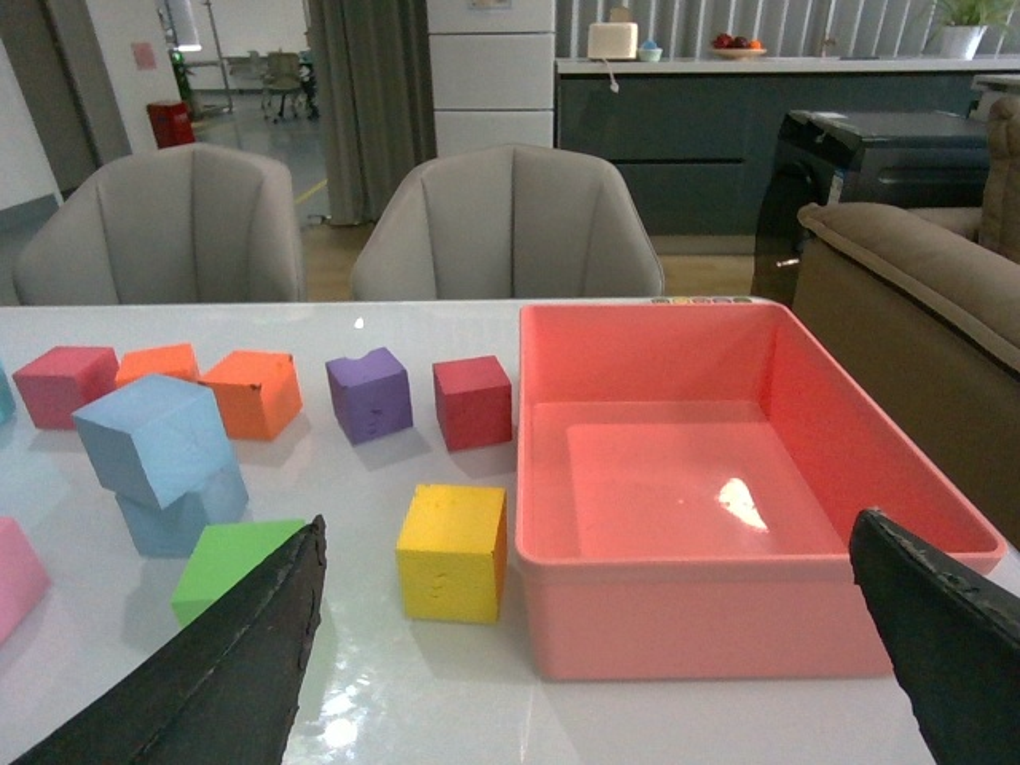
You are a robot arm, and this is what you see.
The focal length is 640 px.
For a two-finger grasp, how wide is the carried blue block at (153,437)? Measure in meters. Around 0.085 meters
